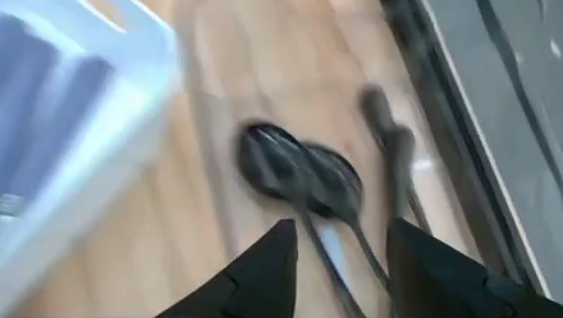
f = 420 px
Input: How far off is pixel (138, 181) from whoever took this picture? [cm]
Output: About 23.5 centimeters.
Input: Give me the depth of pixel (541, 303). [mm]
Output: Its depth is about 61 millimeters.
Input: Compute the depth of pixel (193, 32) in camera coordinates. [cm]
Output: Depth: 26.8 centimeters.
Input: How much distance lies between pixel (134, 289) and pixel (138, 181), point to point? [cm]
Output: That's roughly 5.7 centimeters.
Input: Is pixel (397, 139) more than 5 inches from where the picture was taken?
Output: Yes.
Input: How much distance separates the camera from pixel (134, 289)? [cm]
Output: Maybe 21.9 centimeters.
